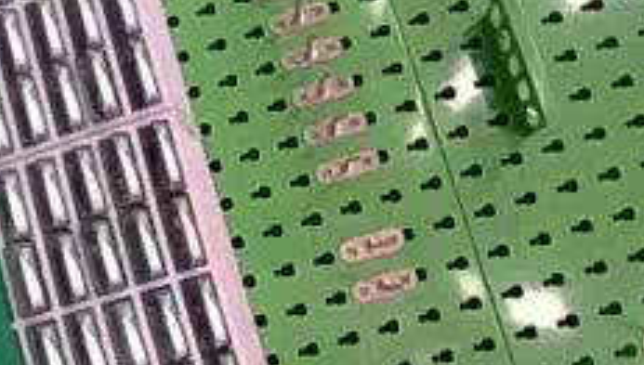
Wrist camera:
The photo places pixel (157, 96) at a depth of 0.602 meters.
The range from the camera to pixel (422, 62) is 0.766 meters.
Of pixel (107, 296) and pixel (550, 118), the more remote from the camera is pixel (550, 118).
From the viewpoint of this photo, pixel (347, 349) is 0.728 meters away.
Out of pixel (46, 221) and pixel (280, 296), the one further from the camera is pixel (280, 296).
